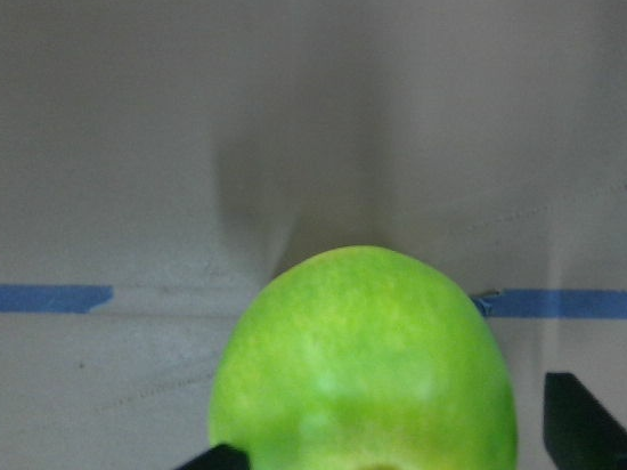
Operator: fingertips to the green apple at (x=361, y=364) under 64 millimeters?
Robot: Yes.
